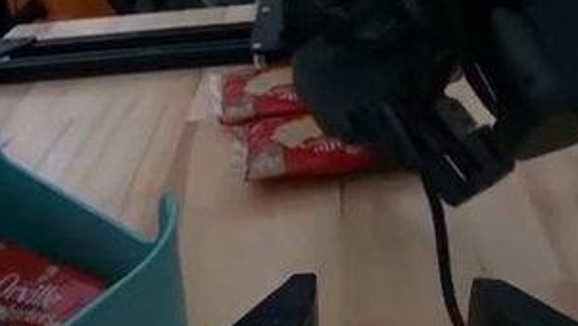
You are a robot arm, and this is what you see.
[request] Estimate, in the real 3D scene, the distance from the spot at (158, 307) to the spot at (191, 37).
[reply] 510 mm
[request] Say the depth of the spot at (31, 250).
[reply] The spot at (31, 250) sits about 397 mm away.
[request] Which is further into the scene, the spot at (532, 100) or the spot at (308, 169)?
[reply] The spot at (308, 169) is the more distant one.
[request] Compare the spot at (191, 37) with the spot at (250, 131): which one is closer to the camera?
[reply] The spot at (250, 131) is nearer.
